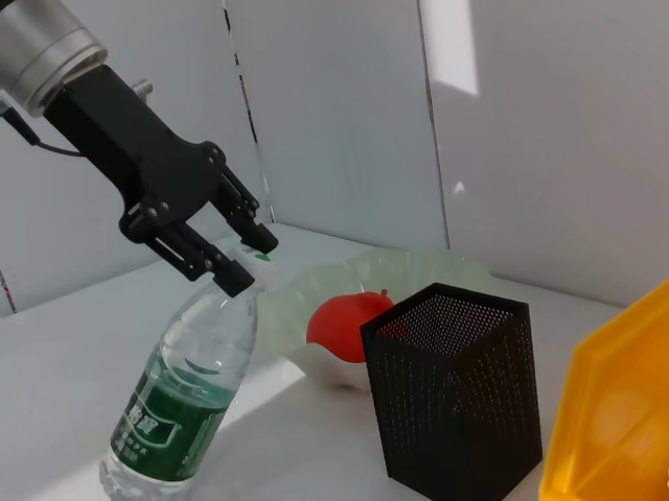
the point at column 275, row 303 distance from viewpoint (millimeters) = 605
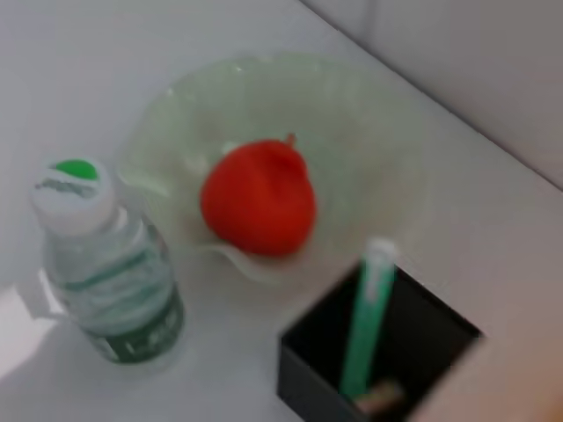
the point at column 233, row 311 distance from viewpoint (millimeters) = 379
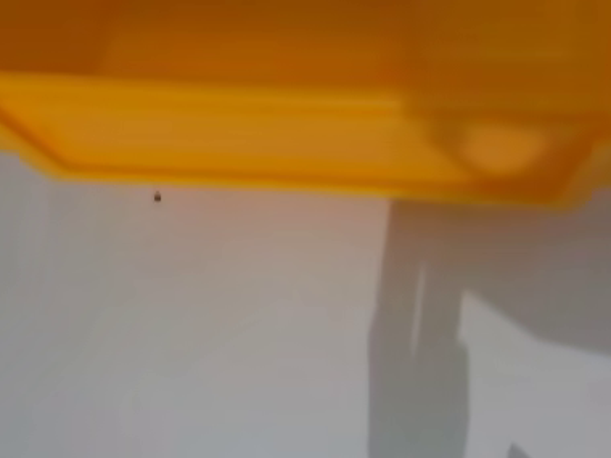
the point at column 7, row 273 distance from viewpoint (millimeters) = 234
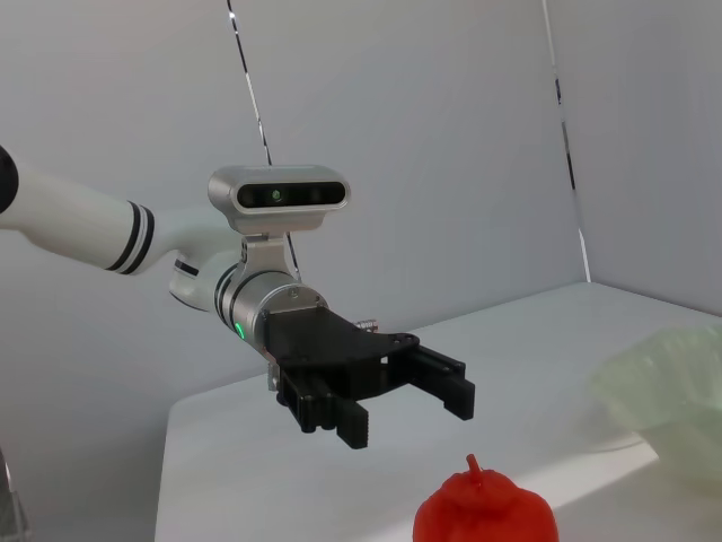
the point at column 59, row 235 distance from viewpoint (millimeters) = 469
